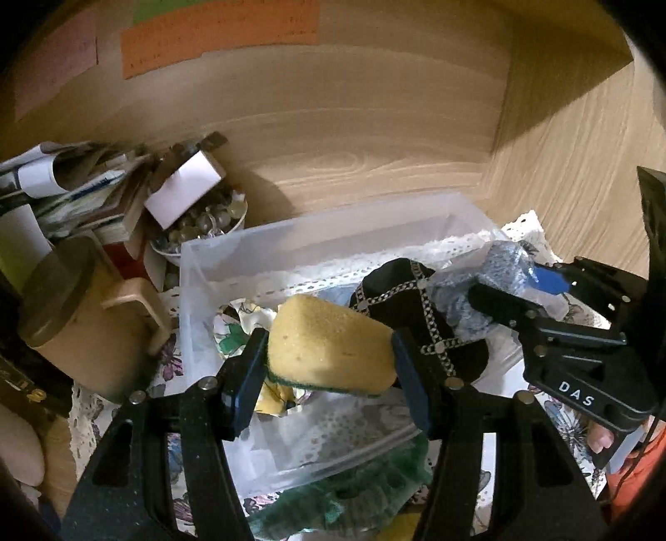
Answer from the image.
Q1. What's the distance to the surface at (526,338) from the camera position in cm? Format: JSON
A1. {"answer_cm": 9.8}

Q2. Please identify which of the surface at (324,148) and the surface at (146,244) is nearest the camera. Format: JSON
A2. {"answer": "surface at (146,244)"}

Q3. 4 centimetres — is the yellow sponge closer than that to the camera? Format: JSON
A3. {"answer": false}

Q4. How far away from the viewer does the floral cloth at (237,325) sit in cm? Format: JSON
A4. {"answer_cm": 16.6}

